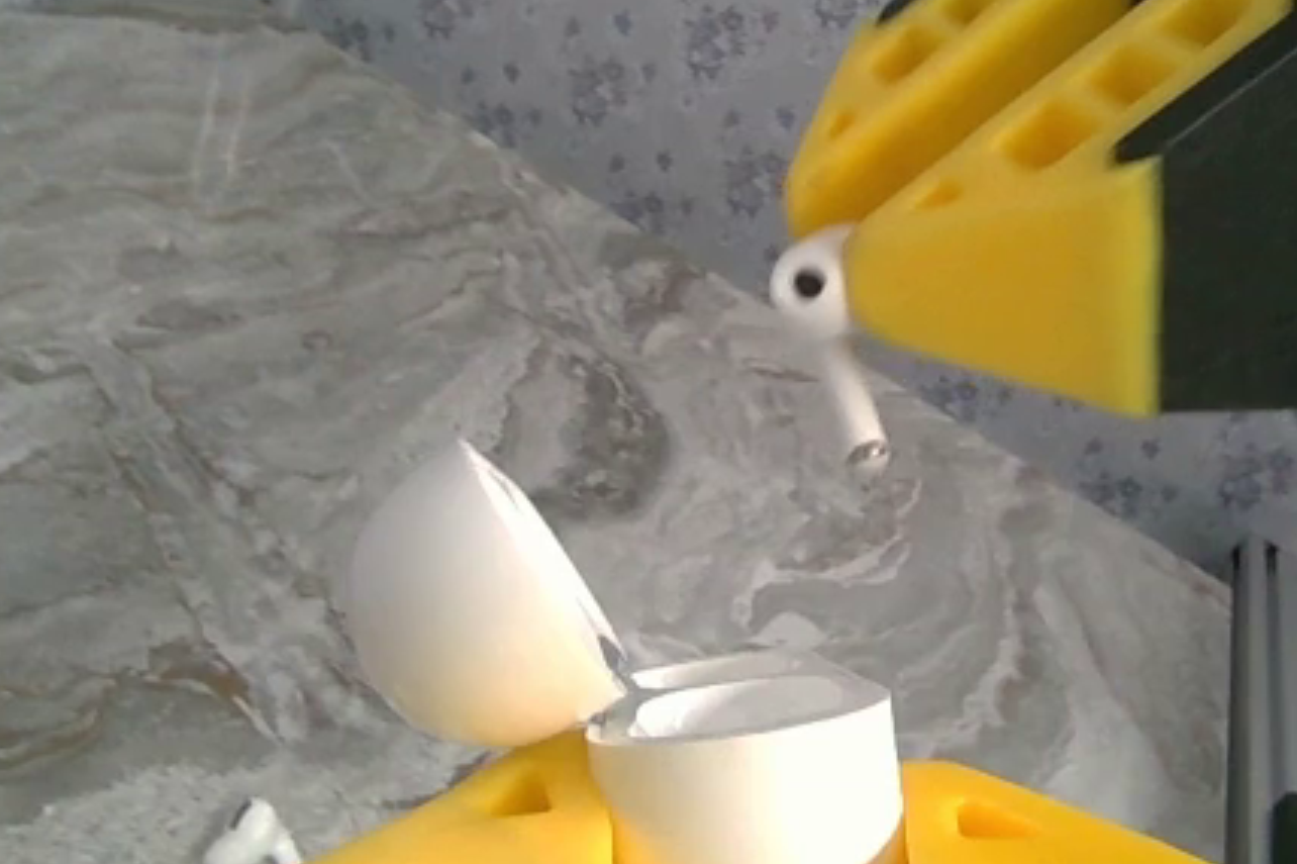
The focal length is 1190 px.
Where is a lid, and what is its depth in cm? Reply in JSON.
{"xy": [480, 632], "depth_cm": 7.8}
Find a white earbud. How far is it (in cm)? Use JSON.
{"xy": [259, 838], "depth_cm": 32.4}
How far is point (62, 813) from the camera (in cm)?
31.7
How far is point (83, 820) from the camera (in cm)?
31.9
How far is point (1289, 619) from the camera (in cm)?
65.8
